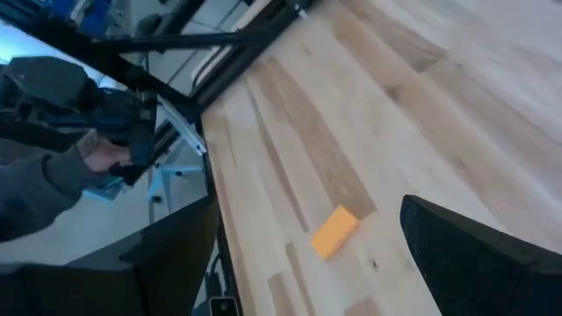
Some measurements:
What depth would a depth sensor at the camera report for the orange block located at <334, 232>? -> 33.1 centimeters
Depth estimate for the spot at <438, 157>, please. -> 30.2 centimeters
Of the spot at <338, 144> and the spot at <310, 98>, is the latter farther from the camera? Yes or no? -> yes
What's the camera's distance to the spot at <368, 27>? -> 42.9 centimeters
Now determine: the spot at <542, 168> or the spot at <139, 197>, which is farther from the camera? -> the spot at <139, 197>
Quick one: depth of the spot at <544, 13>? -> 28.8 centimeters
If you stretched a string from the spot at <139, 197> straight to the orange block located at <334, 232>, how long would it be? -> 253.8 centimeters
